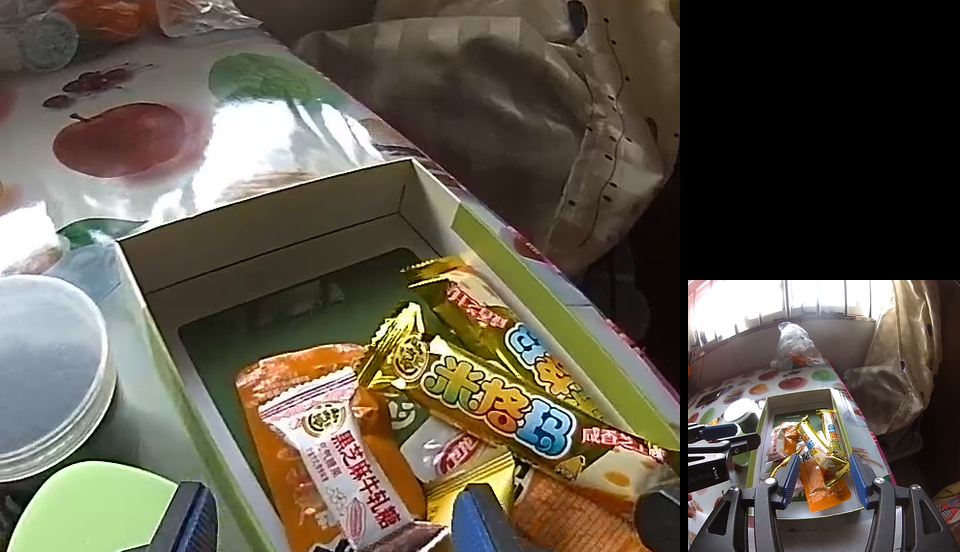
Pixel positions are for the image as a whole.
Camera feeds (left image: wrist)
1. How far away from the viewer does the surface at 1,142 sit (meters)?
Roughly 0.33 m.
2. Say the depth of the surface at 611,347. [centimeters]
It's about 27 cm away.
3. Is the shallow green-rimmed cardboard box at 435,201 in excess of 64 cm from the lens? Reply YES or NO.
NO
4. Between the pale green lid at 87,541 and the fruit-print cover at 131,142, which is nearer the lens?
Looks like the pale green lid.
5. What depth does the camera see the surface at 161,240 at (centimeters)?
It's about 23 cm away.
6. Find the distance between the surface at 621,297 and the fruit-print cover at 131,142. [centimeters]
It's about 62 cm.
